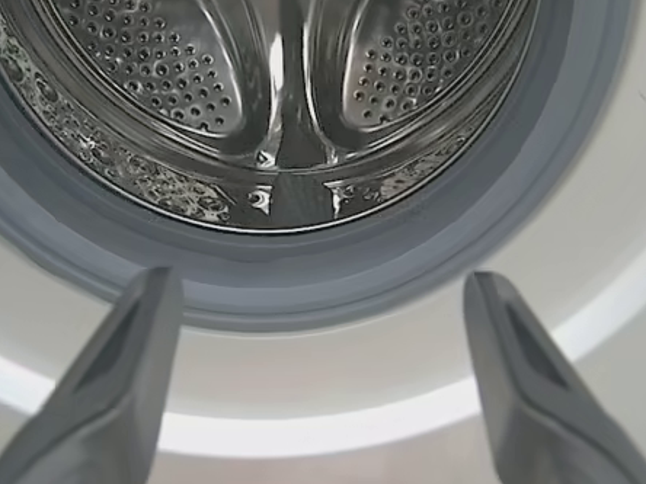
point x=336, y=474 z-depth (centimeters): 41.1
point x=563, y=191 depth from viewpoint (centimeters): 32.9
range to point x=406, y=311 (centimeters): 36.7
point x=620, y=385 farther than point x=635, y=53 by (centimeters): 7.7
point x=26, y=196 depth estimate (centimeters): 33.0
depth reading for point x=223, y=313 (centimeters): 36.5
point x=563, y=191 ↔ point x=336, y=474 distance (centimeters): 20.5
